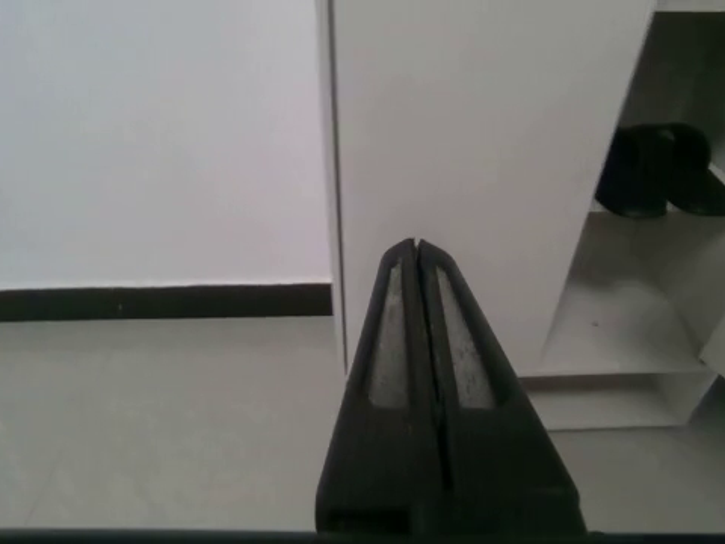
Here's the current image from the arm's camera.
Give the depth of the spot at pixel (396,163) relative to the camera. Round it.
approx. 16in
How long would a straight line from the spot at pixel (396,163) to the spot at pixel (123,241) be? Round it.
approx. 21in
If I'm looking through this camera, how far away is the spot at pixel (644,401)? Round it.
approx. 27in
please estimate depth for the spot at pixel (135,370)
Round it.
approx. 30in
